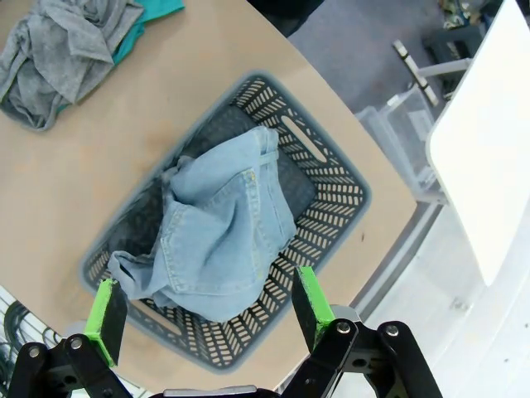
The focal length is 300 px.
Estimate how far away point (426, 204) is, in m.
1.70
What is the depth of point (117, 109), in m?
0.36
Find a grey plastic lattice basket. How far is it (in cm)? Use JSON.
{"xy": [326, 194], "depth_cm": 44.5}
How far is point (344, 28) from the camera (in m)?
1.37
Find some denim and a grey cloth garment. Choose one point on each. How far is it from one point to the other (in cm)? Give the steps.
Denim: pixel (227, 225), depth ≈ 30.5 cm
Grey cloth garment: pixel (55, 57), depth ≈ 27.9 cm
Gap across the image ≈ 30.6 cm
Depth gap = 30.5 − 27.9 = 2.6 cm
Straight-line distance = √(gap across the image² + depth gap²) = √(30.6² + 2.6²) = 30.7 cm
